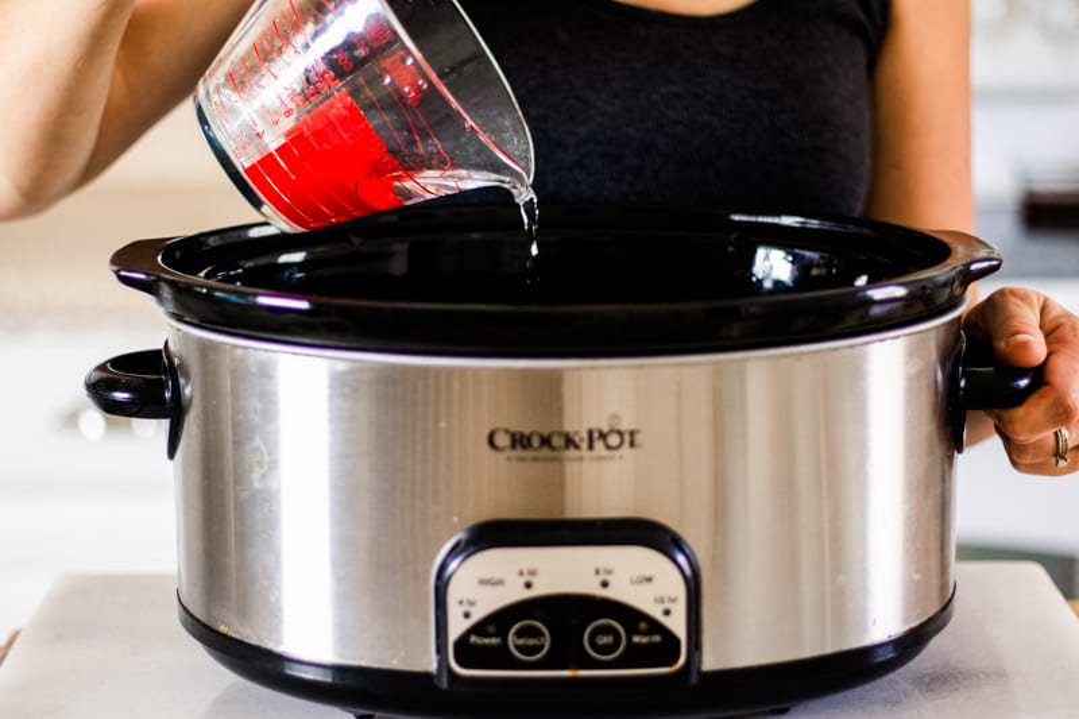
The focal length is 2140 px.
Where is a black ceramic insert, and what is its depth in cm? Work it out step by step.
Position in the image: (559, 279)
Edges: (120, 279), (997, 266)
Size in the image = √((997 - 120)² + (279 - 266)²) = 877 px
True size ≈ 46.2 cm
Depth = focal length · true size / size in the image = 2140 · 46.2 / 877 = 112.7 cm
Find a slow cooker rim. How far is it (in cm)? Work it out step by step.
Position in the image: (564, 316)
Edges: (126, 282), (996, 262)
Size in the image = √((996 - 126)² + (282 - 262)²) = 870 px
True size ≈ 35.5 cm
Depth = focal length · true size / size in the image = 2140 · 35.5 / 870 = 87.3 cm
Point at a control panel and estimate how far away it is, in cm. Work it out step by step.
Position in the image: (565, 600)
Edges: (439, 606), (695, 598)
Size in the image = √((695 - 439)² + (606 - 598)²) = 256 px
True size ≈ 10.7 cm
Depth = focal length · true size / size in the image = 2140 · 10.7 / 256 = 89.4 cm
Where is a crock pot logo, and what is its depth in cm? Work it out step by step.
Position in the image: (564, 441)
Edges: (487, 441), (641, 441)
Size in the image = 641 - 487 = 154 px
True size ≈ 6.3 cm
Depth = focal length · true size / size in the image = 2140 · 6.3 / 154 = 87.5 cm
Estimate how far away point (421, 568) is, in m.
0.897
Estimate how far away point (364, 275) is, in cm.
115.7
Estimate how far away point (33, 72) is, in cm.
116.8
